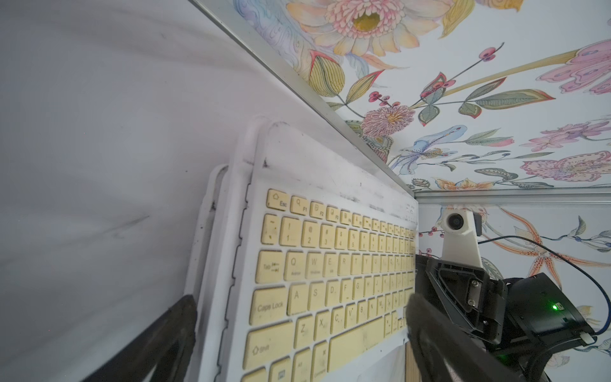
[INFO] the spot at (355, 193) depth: 16.4 cm
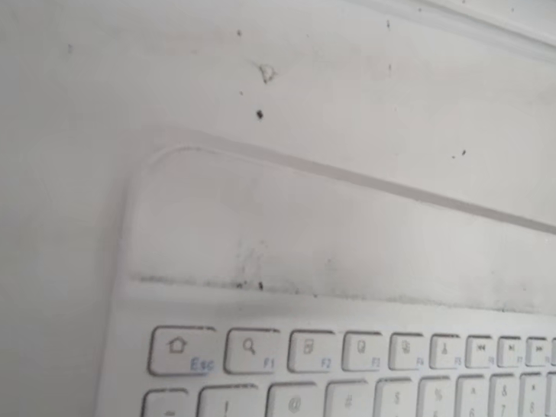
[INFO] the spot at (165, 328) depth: 10.7 cm
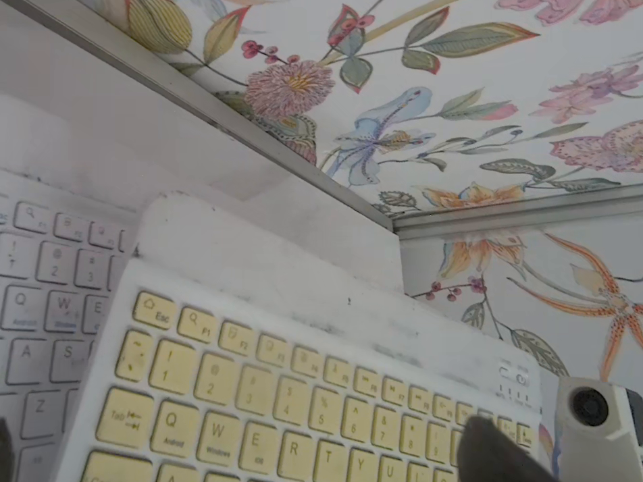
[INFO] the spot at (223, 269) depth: 16.4 cm
